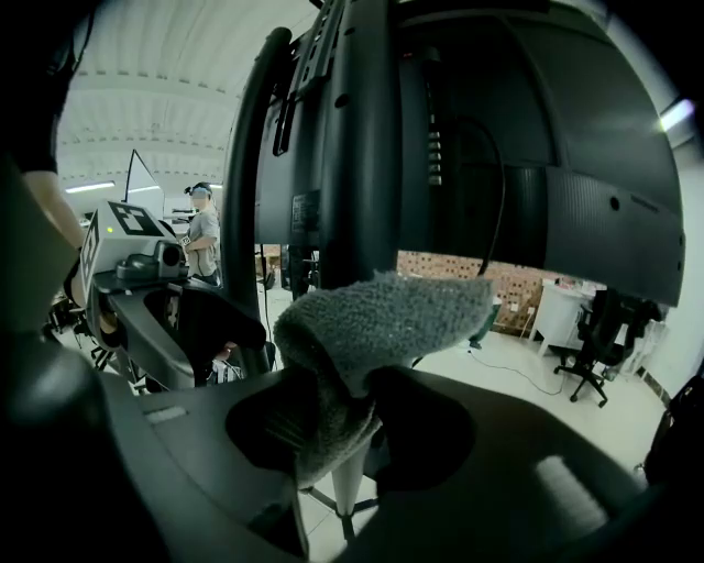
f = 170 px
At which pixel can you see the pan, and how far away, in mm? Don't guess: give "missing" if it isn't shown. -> missing
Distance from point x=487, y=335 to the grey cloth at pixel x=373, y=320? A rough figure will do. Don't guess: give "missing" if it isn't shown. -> Around 2552 mm, point to point.
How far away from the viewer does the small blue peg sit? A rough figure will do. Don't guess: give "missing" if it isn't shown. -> missing
